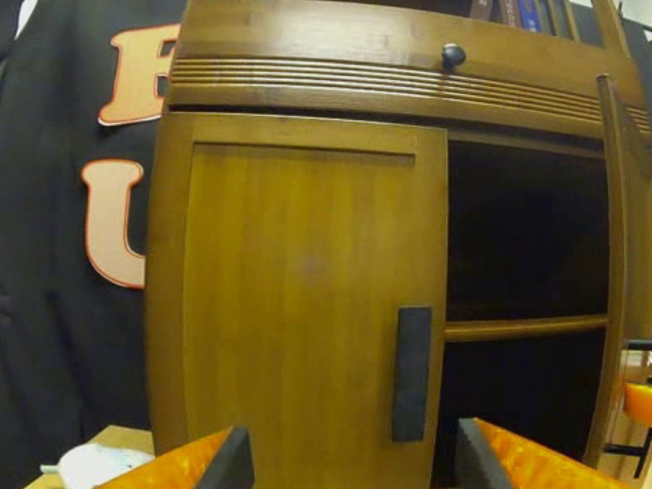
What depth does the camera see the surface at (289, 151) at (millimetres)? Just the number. 383
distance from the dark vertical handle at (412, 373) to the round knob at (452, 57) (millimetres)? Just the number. 345
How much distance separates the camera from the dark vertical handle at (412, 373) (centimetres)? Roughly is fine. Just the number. 36
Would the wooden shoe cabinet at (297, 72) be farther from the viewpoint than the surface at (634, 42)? no
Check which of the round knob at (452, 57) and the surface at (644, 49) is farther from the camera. surface at (644, 49)
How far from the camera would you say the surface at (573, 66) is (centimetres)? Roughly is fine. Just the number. 42
